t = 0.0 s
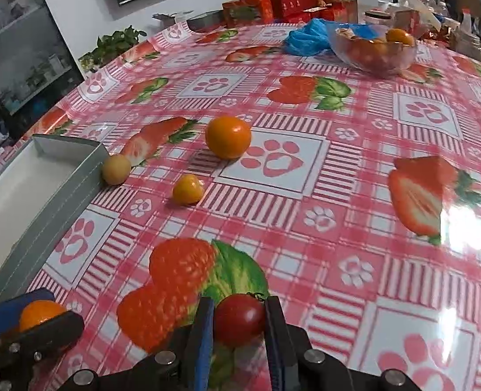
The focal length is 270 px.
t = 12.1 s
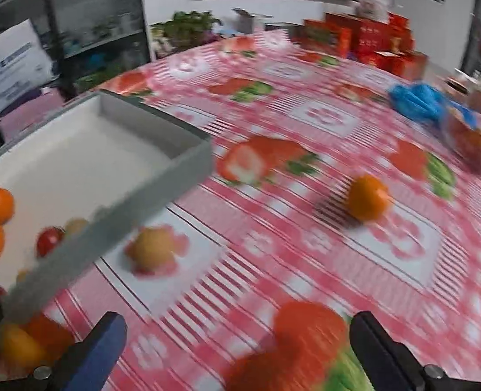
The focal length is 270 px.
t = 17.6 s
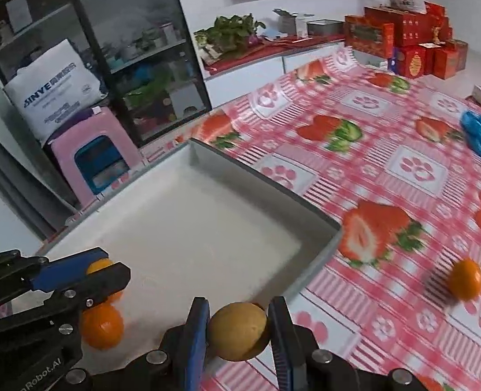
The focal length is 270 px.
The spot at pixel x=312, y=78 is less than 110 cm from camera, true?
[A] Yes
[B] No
A
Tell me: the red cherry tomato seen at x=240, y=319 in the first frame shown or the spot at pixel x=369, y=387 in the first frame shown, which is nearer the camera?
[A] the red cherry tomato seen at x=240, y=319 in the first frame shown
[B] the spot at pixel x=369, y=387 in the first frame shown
B
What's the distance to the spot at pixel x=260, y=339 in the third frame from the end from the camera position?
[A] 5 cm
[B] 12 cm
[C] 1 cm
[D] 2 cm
B
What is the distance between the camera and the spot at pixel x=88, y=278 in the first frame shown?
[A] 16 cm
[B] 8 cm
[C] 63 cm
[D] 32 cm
A
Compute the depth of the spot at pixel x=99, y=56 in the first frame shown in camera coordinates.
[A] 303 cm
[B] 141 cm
B
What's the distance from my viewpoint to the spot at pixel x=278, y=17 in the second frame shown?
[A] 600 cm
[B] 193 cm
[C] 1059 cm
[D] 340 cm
B
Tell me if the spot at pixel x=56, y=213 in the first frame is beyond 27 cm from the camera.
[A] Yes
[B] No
B
